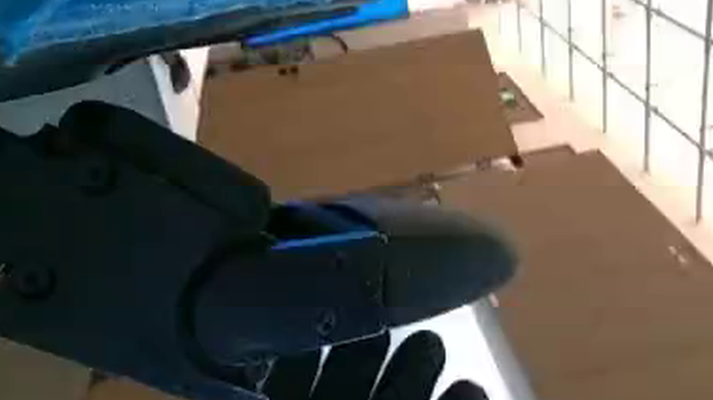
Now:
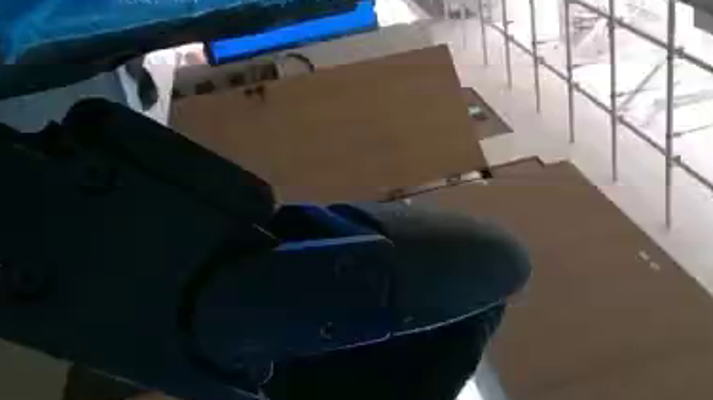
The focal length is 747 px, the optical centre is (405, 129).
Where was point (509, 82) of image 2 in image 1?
[542, 68]
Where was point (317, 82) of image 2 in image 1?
[350, 64]
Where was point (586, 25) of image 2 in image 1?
[623, 13]
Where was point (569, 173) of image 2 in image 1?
[600, 163]
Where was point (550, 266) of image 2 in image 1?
[576, 256]
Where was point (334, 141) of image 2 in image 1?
[365, 123]
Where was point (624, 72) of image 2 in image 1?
[660, 63]
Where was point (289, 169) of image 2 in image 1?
[319, 150]
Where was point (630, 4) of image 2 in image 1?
out of view
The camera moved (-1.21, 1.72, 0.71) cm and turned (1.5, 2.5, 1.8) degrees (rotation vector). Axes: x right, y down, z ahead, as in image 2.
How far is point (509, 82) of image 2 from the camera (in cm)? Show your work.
Match in image 1: (542, 68)
Lens distortion: small
With the camera's turn undone = (542, 68) rotated by (-1.5, -2.5, -1.8) degrees = (507, 84)
Parallax in x = 507 - 509 = -2 px, too small to triangulate
Depth ~ 498.6 cm
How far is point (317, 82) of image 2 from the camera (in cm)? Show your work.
Match in image 1: (350, 64)
Lens distortion: small
With the camera's turn undone = (350, 64) rotated by (-1.5, -2.5, -1.8) degrees = (316, 86)
Parallax in y = 86 - 82 = 4 px, too small to triangulate
Depth ~ 460.8 cm
